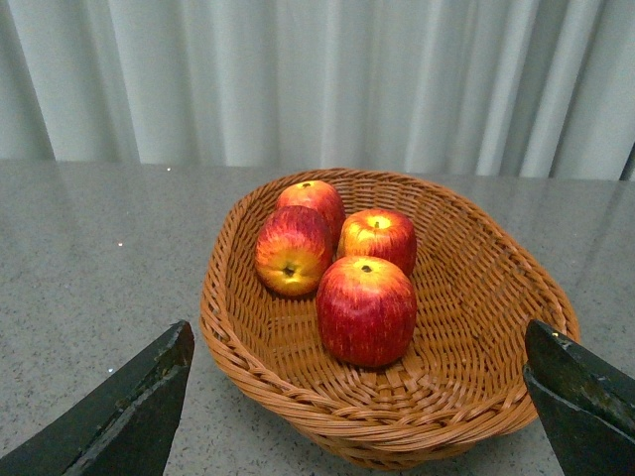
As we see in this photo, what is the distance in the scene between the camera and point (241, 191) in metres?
0.570

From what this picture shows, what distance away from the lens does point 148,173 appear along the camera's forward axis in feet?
2.089

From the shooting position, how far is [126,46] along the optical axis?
57.4 cm

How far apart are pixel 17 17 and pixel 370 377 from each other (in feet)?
2.220

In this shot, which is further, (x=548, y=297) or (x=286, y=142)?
(x=286, y=142)

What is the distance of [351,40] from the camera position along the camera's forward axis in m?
0.572

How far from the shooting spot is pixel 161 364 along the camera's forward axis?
8.1cm

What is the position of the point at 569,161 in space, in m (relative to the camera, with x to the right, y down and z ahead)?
(0.422, -0.139, 0.658)

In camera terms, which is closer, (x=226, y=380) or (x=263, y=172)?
(x=226, y=380)

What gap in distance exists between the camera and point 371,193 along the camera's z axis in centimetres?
45.1

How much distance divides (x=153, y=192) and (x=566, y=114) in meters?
0.634

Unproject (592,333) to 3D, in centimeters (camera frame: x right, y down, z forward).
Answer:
(22.6, 7.4, 32.2)

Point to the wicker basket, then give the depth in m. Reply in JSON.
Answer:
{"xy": [476, 297], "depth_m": 0.319}

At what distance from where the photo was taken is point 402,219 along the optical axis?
33.1 centimetres

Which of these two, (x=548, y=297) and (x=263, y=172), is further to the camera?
(x=263, y=172)

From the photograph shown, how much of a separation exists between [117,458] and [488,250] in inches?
12.57

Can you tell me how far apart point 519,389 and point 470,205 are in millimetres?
228

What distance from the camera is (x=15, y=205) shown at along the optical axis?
1.697 ft
